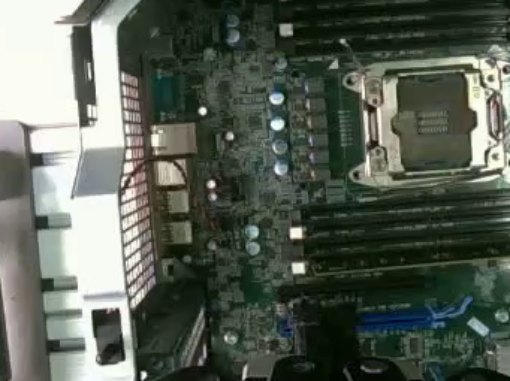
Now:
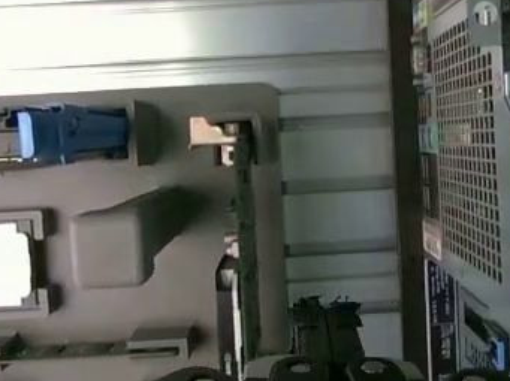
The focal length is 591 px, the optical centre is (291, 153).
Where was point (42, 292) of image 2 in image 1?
out of view
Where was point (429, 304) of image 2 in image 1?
hidden
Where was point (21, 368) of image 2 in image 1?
out of view
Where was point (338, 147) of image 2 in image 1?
hidden
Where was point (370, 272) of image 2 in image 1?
hidden
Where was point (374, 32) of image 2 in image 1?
hidden
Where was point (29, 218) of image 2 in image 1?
out of view
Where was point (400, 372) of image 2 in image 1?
on the gripper
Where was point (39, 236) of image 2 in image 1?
out of view
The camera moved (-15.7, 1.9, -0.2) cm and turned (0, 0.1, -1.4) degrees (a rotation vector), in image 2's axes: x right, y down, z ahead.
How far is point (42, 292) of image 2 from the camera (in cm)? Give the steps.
Match in image 1: out of view, so can't triangulate
Depth ≈ 35.4 cm
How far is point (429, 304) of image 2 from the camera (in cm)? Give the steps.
Match in image 1: hidden, so can't triangulate
Depth ≈ 35.9 cm
